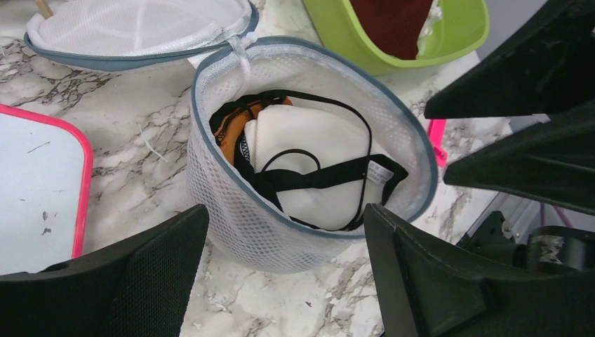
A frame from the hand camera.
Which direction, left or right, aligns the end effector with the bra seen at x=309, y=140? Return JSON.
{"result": "right"}
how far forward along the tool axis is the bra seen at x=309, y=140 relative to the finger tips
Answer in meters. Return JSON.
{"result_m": 0.109}
